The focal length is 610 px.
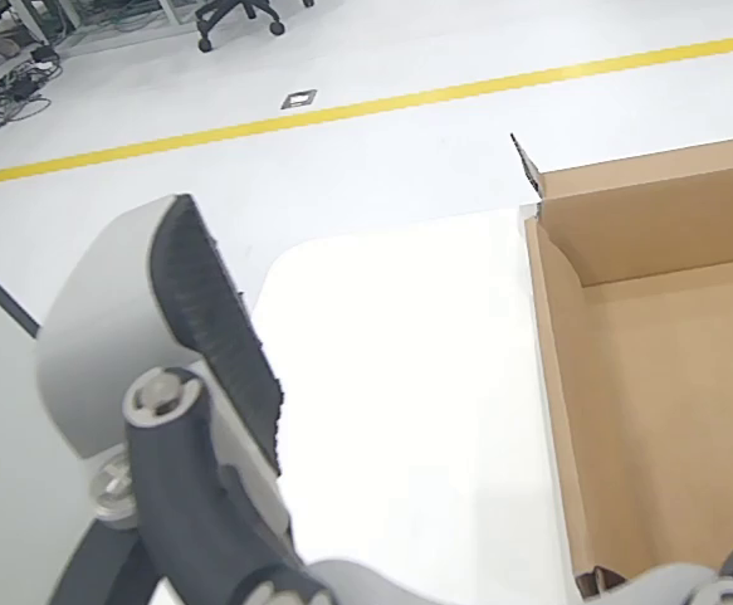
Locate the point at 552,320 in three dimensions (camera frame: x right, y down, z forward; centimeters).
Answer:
(9.2, 1.0, 29.4)

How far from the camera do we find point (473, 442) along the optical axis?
0.353m

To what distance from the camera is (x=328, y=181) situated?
1.870 metres

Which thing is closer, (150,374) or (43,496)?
(150,374)

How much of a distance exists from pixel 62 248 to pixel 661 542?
213.1 cm

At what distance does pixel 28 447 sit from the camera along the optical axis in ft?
1.985

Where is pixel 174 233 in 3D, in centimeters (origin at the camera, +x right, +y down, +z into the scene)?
(-3.2, -1.2, 11.1)

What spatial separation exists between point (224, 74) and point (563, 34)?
1475mm

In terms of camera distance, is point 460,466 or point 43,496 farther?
point 43,496

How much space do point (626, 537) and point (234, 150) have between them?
2106mm

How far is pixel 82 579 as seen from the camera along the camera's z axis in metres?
0.086

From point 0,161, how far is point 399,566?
293.1 centimetres

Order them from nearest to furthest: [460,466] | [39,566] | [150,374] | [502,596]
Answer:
[150,374] → [502,596] → [460,466] → [39,566]

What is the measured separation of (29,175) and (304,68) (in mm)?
1116

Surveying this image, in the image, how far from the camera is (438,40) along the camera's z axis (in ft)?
7.582

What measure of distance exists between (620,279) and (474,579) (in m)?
0.202

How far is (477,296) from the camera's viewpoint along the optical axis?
427 mm

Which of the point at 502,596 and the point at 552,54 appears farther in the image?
the point at 552,54

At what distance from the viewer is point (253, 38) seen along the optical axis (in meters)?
2.890

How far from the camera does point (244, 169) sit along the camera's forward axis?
2064mm

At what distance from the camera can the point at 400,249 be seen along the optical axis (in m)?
0.483

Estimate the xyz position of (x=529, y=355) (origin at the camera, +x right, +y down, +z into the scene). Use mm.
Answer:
(104, 35, 381)

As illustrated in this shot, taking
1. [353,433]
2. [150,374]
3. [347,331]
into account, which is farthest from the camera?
[347,331]
